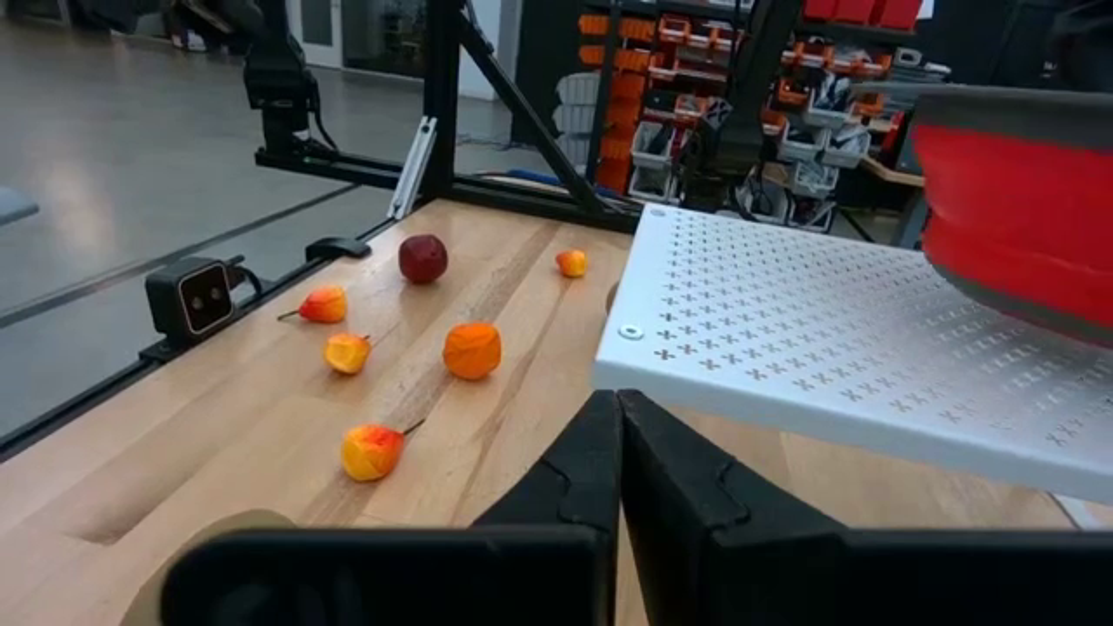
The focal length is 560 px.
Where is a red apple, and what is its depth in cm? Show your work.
Pixel: (423, 254)
Edges: (399, 259), (447, 259)
Size in the image = 447 - 399 = 48 px
Real size ≈ 4.5 cm
Distance from the camera = focal length × real size / size in the image = 560 × 4.5 / 48 = 52.5 cm
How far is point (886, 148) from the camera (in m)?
2.44
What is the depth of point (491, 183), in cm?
83.0
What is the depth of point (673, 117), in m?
2.72
